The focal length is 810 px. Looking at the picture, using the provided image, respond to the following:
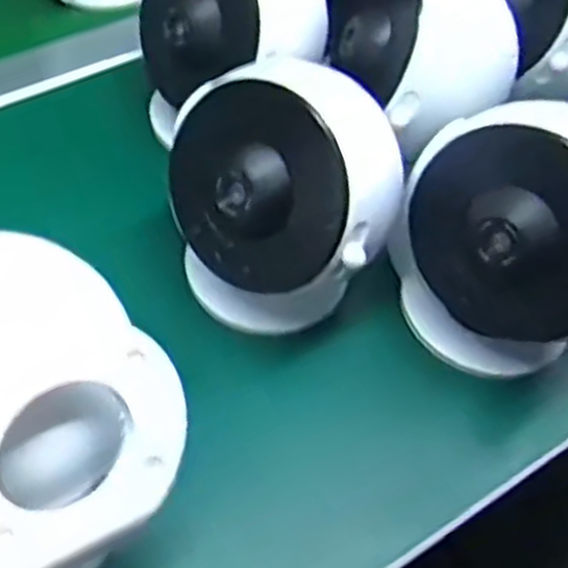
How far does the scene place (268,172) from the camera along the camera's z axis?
1.157 ft

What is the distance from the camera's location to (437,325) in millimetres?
417

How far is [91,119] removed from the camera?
475 mm

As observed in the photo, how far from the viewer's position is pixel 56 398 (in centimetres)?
25.0

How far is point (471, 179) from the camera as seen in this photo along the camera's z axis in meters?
0.369

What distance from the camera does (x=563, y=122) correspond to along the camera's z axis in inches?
14.68

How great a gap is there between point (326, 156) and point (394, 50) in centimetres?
10.3

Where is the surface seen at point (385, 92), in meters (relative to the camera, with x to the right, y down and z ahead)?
(0.050, -0.097, 0.406)

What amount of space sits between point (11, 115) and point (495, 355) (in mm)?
310

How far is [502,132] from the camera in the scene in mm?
351

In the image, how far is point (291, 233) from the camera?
35.5cm

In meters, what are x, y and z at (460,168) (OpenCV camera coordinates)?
(0.079, -0.053, 0.370)

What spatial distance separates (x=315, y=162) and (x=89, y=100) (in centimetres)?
20.1

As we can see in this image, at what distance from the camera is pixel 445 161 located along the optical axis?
1.222 feet

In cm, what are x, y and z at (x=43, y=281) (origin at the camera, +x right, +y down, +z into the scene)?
(-8.8, -0.1, 28.9)

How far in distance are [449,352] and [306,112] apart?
0.152 meters
